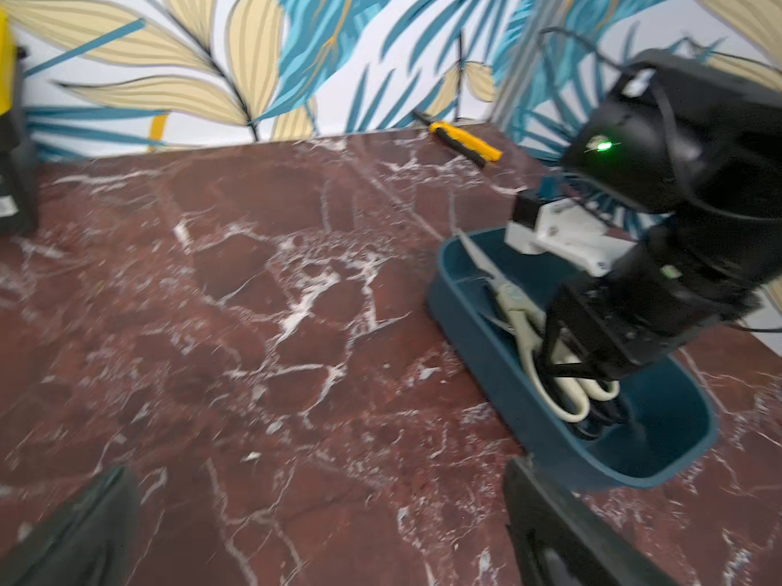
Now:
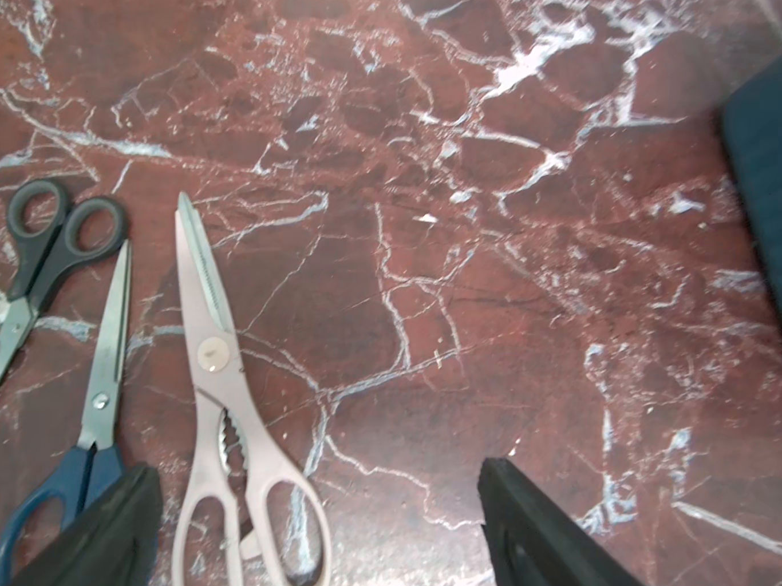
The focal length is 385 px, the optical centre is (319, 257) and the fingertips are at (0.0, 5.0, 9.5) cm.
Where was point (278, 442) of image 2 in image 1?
out of view
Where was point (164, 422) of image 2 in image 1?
out of view
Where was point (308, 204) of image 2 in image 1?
[148, 485]
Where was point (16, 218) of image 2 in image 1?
out of view
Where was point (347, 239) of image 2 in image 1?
[187, 504]
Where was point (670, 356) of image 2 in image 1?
[455, 493]
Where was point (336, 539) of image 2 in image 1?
out of view
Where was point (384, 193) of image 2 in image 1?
[214, 448]
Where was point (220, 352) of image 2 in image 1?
out of view
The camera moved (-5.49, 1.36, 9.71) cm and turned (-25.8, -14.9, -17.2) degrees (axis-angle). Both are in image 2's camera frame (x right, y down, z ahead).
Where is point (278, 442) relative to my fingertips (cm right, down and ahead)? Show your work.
In image 1: out of view, so can't triangulate
Depth: about 20.0 cm
Right of the camera: about -2.1 cm
Down from the camera: about 9.0 cm
Offset = (right, down, depth) - fingertips = (-2.1, 9.0, 20.0) - (0.0, 5.0, 9.5) = (-2.1, 4.0, 10.5) cm
If I closed now, would that point be between the fingertips? no
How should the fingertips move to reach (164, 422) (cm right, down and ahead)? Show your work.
In image 1: out of view, so can't triangulate
Depth: about 19.7 cm
Right of the camera: about -7.9 cm
Down from the camera: about 7.9 cm
Offset = (right, down, depth) - fingertips = (-7.9, 7.9, 19.7) - (0.0, 5.0, 9.5) = (-7.9, 2.9, 10.2) cm
If I closed now, would that point be between the fingertips? no
